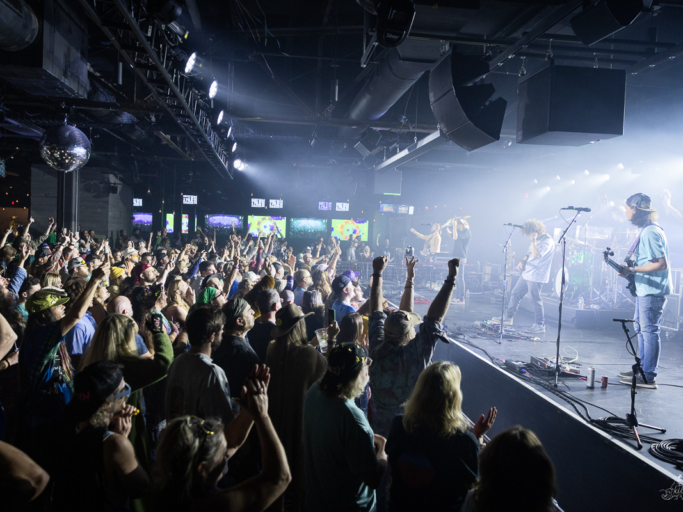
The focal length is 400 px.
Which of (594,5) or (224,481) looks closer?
(224,481)

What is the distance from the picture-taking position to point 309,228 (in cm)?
1832

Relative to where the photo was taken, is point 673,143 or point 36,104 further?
point 673,143

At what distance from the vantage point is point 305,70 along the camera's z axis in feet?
29.3

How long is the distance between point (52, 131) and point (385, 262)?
16.5 feet

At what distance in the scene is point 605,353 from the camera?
18.1ft

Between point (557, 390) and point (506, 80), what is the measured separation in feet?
21.0

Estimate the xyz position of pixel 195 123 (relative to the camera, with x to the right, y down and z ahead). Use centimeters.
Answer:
(-267, -241, 730)

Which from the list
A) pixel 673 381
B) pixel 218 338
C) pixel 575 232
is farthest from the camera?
pixel 575 232

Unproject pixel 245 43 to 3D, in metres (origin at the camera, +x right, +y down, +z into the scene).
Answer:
(-1.79, -3.95, 7.43)

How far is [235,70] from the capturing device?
9.01m

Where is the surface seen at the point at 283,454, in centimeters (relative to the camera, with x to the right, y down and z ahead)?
(-19, 65, 132)

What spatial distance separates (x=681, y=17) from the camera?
5151mm

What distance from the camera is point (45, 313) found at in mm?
2429

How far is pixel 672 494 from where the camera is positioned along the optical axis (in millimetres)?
2262

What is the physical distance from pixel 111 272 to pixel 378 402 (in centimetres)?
397

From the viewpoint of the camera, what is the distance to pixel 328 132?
11.8 meters

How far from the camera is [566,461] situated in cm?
313

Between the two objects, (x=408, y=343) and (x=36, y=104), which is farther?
(x=36, y=104)

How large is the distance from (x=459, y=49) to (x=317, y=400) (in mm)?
5021

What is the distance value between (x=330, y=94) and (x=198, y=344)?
25.9 feet

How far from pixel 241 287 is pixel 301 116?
550 centimetres

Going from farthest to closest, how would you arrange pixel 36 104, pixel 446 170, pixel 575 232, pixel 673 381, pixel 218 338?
pixel 446 170, pixel 575 232, pixel 36 104, pixel 673 381, pixel 218 338
